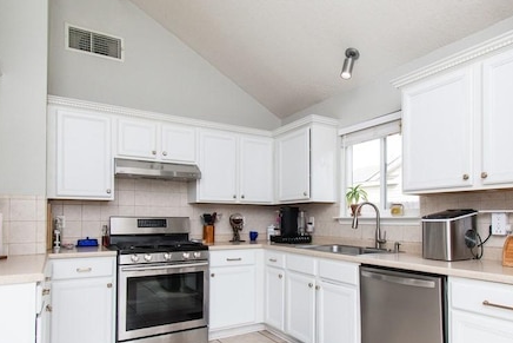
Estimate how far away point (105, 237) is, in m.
3.33
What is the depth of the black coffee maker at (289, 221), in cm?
385.4
